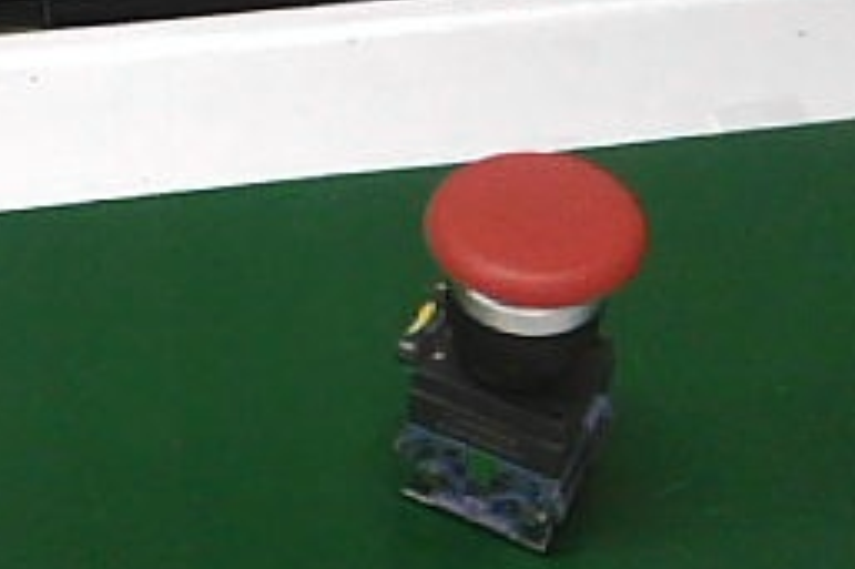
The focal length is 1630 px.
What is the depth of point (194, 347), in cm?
36.8
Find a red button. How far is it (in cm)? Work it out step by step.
Position in the image: (523, 224)
Opposite edges: (427, 231), (647, 231)
Apparent span = 647 - 427 = 220 px
Physical span ~ 3.8 cm
Distance from the camera = focal length * physical span / apparent span = 1630 * 3.8 / 220 = 28.2 cm
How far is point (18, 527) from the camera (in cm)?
33.5
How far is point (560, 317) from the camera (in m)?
0.29
